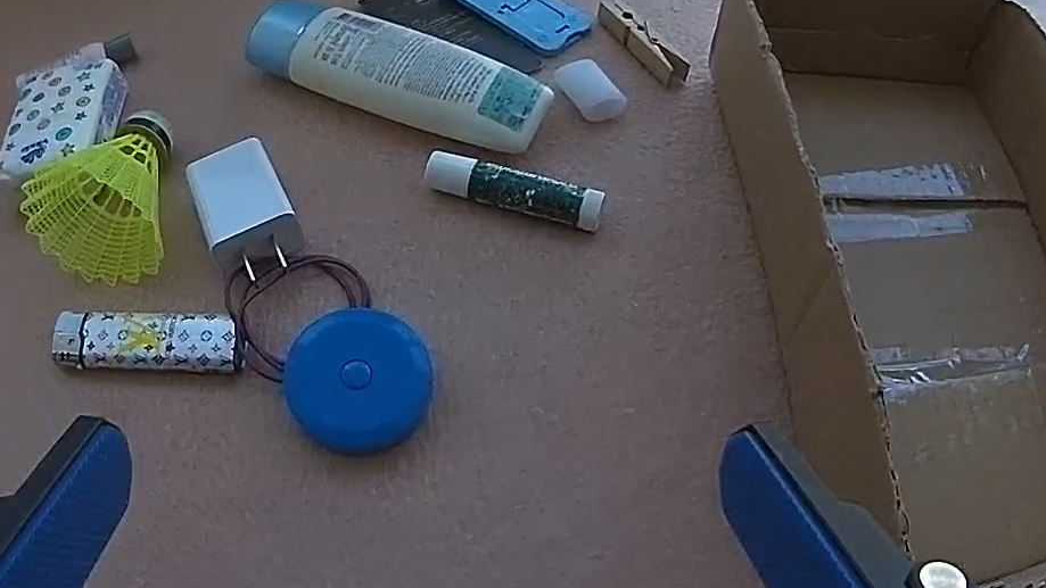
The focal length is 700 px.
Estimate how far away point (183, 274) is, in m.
0.273
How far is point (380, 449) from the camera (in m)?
0.218
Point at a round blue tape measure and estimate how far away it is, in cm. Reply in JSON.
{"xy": [359, 382], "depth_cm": 22.4}
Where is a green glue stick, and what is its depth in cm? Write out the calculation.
Pixel: (515, 192)
Edges: (425, 167), (601, 213)
Size in pixels = √((601 − 425)² + (213 − 167)²) = 182 px
Actual size ≈ 7.1 cm
Depth = focal length × actual size ÷ size in pixels = 700 × 7.1 ÷ 182 = 27.3 cm
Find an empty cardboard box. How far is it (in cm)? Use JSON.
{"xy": [796, 159], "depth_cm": 20.5}
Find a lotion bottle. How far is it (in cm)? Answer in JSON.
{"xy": [396, 71], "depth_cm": 29.3}
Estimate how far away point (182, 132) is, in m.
0.321
